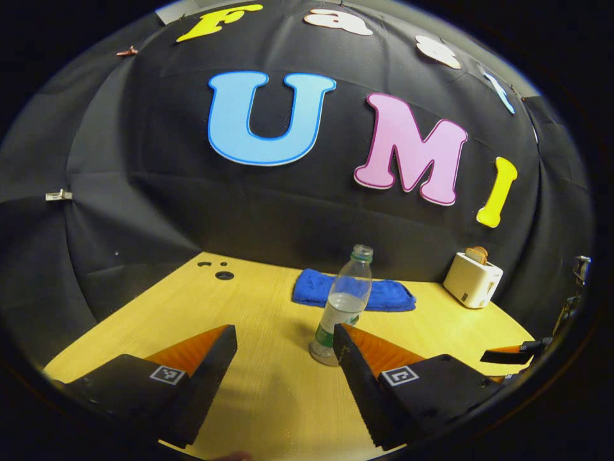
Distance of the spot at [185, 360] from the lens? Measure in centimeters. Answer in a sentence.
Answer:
The camera depth at the spot at [185, 360] is 7.4 centimetres.
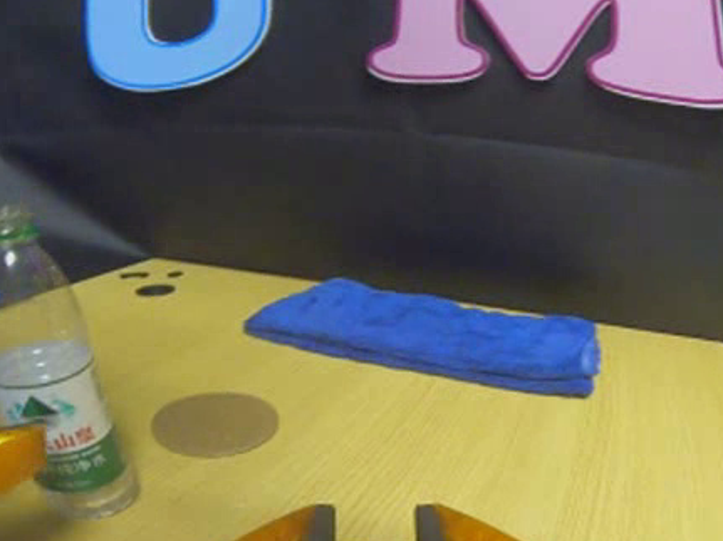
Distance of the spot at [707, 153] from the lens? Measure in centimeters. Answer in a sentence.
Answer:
The camera depth at the spot at [707, 153] is 49.1 centimetres.
